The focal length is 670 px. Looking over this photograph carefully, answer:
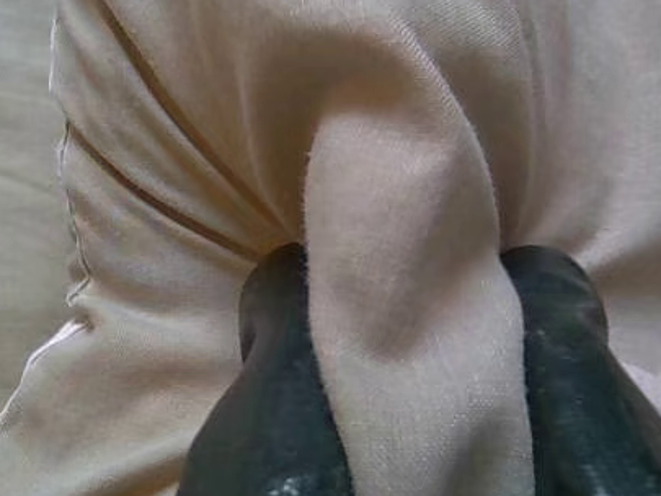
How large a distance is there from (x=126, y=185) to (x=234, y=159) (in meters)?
0.023

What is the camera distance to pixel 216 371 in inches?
3.98

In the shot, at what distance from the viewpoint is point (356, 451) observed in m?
0.055

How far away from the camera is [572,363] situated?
6.1 centimetres

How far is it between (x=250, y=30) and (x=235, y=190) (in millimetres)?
33

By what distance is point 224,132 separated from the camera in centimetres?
9.3

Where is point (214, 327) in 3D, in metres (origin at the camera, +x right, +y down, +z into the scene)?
(-0.018, 0.012, 0.103)

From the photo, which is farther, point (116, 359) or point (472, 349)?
point (116, 359)

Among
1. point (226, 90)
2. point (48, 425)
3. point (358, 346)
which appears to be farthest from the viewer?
point (48, 425)

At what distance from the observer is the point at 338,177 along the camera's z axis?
0.063 meters

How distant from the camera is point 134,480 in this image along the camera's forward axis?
9.7 cm

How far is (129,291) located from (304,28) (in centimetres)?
6.0

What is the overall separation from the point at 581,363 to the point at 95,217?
82mm

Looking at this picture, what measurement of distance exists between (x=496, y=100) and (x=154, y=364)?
65mm

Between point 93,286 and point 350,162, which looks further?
point 93,286

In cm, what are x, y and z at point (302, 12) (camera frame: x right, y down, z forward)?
(-0.3, -2.3, 6.5)

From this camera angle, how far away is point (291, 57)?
68 mm

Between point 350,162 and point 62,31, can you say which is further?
point 62,31

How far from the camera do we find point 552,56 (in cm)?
9.5

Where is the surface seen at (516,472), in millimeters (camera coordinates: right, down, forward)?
(17, 20, 57)

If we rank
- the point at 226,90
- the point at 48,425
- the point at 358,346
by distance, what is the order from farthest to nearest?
the point at 48,425 > the point at 226,90 > the point at 358,346

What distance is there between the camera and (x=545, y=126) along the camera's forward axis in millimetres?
93
